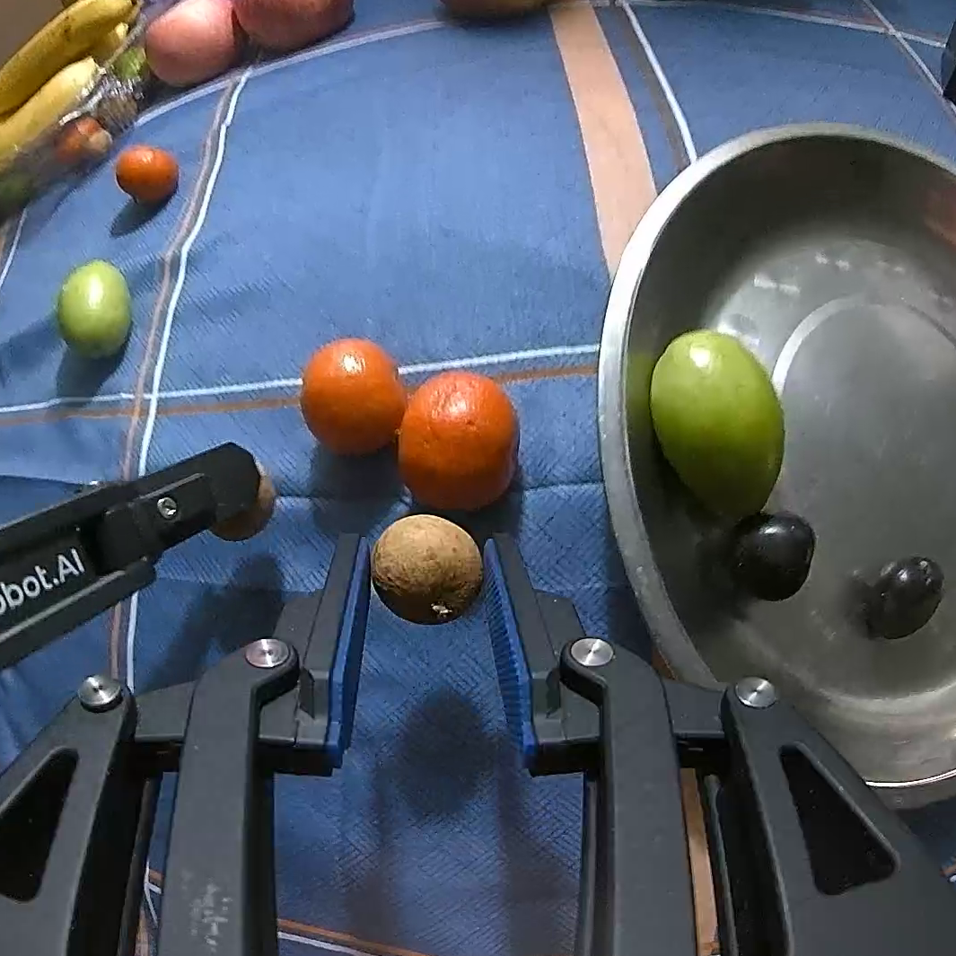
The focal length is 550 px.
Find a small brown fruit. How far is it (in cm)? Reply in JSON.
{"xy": [425, 559], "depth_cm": 11.8}
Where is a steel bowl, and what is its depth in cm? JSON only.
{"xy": [889, 324], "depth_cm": 15.0}
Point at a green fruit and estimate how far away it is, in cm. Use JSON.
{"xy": [714, 401], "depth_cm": 12.9}
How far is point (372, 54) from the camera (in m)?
0.270
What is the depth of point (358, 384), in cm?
16.4
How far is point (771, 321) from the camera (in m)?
0.164
